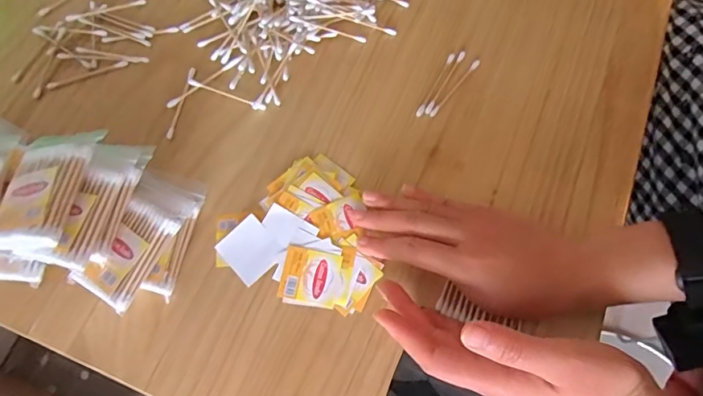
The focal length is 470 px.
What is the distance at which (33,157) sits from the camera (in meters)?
0.33

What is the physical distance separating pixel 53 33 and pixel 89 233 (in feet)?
0.80

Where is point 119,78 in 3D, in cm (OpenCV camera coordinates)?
(-21.2, -10.9, 43.0)

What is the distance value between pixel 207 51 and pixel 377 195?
218mm

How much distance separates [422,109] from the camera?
40.2 centimetres

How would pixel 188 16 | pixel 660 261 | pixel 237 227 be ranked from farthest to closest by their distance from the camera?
pixel 188 16
pixel 237 227
pixel 660 261

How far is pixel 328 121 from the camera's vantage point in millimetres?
405

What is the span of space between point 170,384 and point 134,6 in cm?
35.1

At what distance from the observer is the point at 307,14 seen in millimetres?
416

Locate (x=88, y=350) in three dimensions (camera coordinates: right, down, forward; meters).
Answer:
(-0.190, 0.110, 0.340)

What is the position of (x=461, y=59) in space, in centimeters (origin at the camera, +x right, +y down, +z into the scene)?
(9.8, -12.4, 42.1)

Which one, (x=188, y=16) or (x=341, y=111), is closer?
(x=341, y=111)

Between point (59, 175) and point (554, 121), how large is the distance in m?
0.38

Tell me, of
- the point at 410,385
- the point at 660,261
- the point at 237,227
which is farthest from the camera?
the point at 237,227

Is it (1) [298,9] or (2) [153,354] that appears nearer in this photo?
(2) [153,354]

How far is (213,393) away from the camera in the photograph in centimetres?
32.9

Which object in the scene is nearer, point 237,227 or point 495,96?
point 237,227

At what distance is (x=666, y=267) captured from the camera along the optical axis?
28.3cm

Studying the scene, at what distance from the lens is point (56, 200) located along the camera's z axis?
0.31 m

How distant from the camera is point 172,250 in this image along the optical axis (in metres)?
0.35

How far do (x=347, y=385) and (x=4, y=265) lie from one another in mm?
255

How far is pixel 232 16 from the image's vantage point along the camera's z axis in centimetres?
43.4

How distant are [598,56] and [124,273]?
1.398 feet
